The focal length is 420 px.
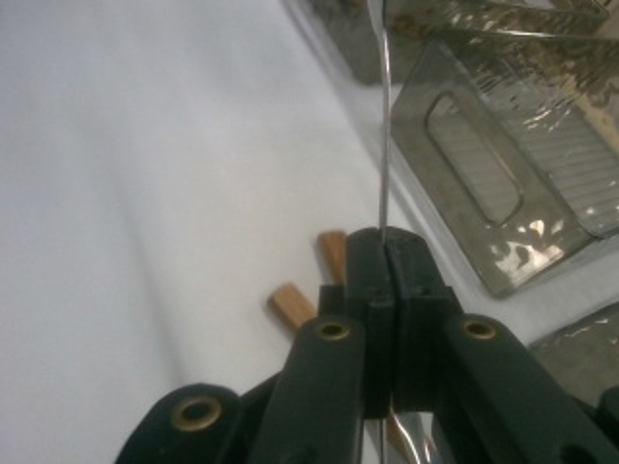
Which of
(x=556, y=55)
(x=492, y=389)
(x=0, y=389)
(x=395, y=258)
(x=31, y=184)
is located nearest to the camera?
(x=492, y=389)

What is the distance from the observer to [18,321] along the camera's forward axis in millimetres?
171

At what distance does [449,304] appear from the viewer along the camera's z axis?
7.6cm

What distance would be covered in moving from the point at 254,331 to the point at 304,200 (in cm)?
8.5

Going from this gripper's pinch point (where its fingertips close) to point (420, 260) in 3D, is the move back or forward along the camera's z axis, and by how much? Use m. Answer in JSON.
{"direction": "back", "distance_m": 0.022}

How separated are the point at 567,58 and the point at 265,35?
24.9cm

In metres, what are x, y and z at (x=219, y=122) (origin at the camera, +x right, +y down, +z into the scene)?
(-0.054, -0.066, 0.259)

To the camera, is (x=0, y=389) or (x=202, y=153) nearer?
(x=0, y=389)

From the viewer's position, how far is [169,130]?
0.803 ft

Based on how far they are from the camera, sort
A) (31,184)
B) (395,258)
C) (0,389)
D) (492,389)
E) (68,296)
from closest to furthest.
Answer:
(492,389) < (395,258) < (0,389) < (68,296) < (31,184)

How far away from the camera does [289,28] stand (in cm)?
33.6

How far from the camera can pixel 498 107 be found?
1.158ft

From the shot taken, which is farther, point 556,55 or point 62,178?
point 556,55

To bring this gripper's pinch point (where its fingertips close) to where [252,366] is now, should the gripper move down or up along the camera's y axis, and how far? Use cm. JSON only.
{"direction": "down", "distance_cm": 5.2}

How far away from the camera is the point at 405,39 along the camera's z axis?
29.5 cm

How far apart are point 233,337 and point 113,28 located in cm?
21.6

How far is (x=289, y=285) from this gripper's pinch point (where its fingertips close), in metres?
0.096

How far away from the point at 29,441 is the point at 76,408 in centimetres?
1.5

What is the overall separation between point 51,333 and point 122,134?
11.1 centimetres

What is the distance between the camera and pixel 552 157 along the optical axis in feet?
1.135

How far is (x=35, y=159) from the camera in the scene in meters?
0.212

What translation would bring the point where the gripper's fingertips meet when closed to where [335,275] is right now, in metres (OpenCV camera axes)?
(-0.004, 0.016, 0.107)

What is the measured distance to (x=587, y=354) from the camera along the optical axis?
0.655ft

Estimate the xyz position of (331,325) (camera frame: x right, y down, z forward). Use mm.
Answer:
(4, 16, 73)

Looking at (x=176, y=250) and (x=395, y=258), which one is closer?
(x=395, y=258)

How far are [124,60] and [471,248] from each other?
24.0 cm

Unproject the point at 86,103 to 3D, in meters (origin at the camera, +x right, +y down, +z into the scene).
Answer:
(-0.121, -0.070, 0.238)
